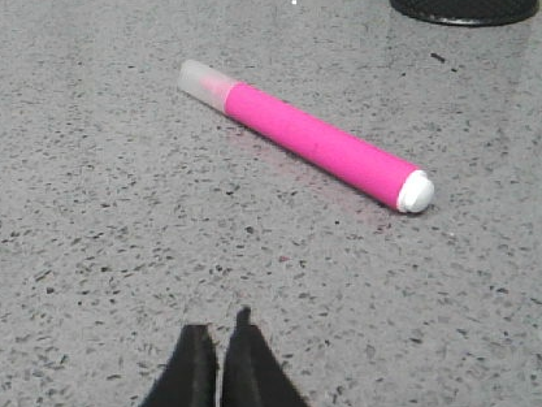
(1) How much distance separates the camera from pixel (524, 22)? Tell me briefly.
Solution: 14.1 inches, roughly.
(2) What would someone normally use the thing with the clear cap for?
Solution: It looks like a marker pen, which is normally used for drawing, colouring or writing.
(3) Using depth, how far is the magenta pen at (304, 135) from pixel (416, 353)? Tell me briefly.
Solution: Close to 3.8 inches.
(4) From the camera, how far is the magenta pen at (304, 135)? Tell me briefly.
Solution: 9.5 inches, roughly.
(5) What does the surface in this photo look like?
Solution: It is a grey, speckled surface with lots of small dark flecks, a bit like granite.
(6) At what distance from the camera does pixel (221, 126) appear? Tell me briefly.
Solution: The depth is 10.8 inches.
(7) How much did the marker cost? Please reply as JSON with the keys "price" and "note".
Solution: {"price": null, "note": "The photo doesn't show what the marker cost, so I can't tell."}
